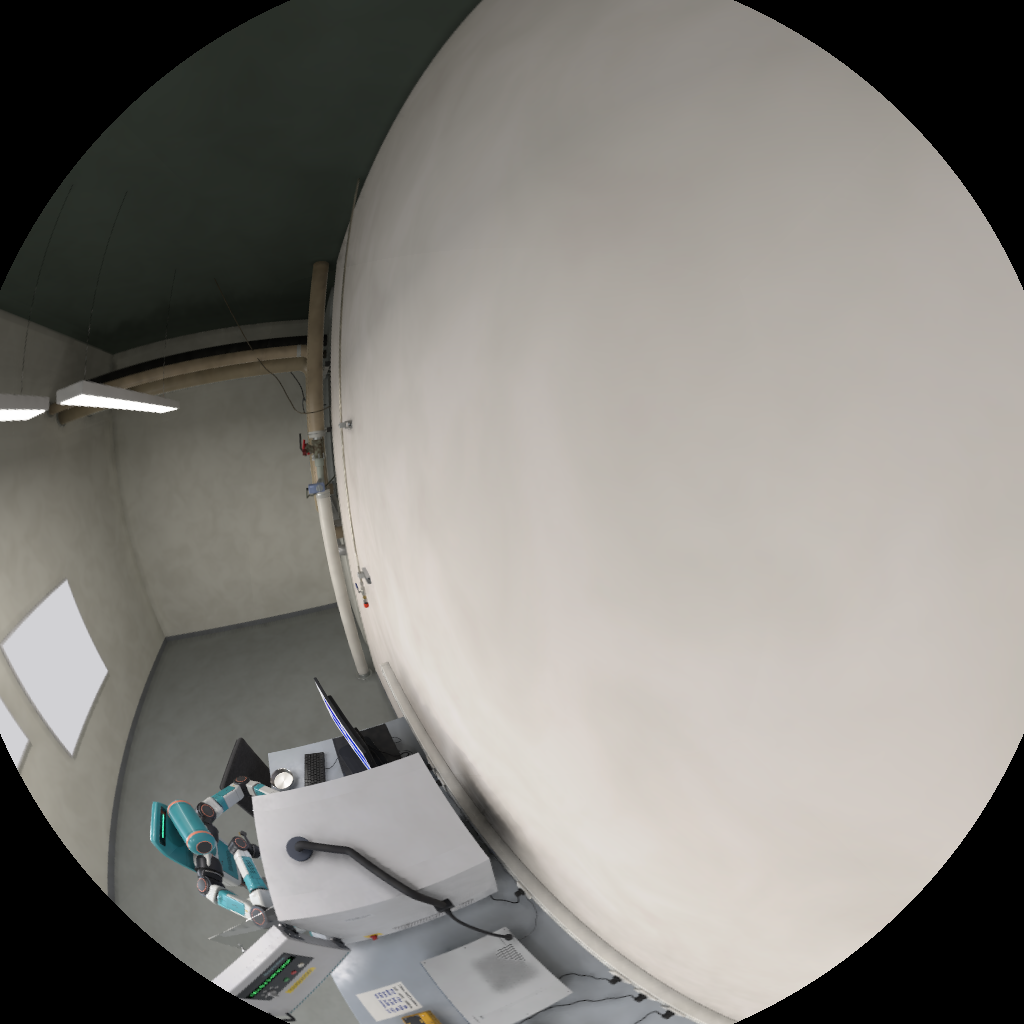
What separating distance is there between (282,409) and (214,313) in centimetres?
162.5

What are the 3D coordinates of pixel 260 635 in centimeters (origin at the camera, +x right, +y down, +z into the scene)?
(-354.9, 174.3, 359.4)

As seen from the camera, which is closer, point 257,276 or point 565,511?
point 565,511

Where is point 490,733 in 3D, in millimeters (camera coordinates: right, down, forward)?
(-49, 508, 656)

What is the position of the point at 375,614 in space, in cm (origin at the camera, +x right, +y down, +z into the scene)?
(-83.9, 63.0, 188.8)

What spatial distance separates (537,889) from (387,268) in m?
2.111

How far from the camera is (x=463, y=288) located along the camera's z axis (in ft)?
1.439

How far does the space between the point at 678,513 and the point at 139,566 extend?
231.34 inches

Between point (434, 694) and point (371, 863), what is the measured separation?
0.632 m

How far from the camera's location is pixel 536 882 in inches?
26.23

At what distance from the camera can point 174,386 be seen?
1.818 metres

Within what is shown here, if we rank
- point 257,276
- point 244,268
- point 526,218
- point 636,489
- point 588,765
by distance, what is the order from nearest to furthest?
point 636,489 → point 526,218 → point 588,765 → point 244,268 → point 257,276

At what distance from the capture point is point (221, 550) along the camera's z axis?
3.378 meters

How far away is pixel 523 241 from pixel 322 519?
2936 millimetres

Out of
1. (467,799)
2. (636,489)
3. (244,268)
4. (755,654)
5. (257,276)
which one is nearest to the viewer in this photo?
(755,654)

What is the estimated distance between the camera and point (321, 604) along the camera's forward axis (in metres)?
4.404

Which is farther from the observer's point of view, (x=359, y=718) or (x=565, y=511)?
(x=359, y=718)

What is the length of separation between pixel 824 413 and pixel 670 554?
15.9 cm

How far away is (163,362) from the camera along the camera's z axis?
6.185ft

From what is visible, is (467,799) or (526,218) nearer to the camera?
(526,218)

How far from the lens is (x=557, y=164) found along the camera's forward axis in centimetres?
23.2

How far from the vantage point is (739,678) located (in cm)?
19.8

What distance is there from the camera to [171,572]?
2.912m
